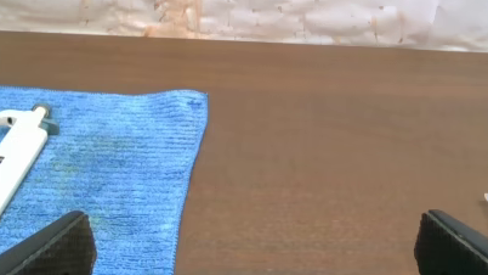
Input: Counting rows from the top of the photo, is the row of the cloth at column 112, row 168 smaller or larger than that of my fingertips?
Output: smaller
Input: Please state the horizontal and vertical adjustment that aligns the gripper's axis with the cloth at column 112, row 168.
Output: 0.132 m left, 0.145 m down
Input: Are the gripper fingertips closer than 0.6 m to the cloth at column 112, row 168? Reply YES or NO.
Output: YES
